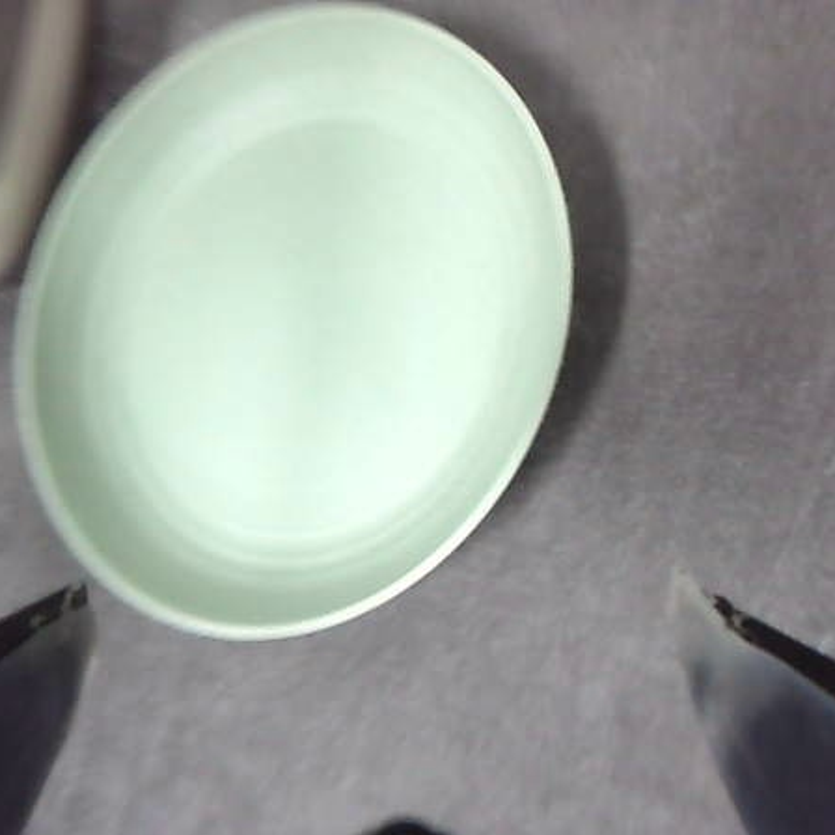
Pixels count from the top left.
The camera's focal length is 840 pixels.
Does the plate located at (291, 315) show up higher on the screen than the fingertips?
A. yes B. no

A

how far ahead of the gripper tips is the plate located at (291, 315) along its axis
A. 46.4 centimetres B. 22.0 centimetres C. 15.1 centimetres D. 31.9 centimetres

C

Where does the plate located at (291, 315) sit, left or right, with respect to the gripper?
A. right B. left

B

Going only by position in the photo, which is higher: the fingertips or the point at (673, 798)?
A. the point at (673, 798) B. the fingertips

B

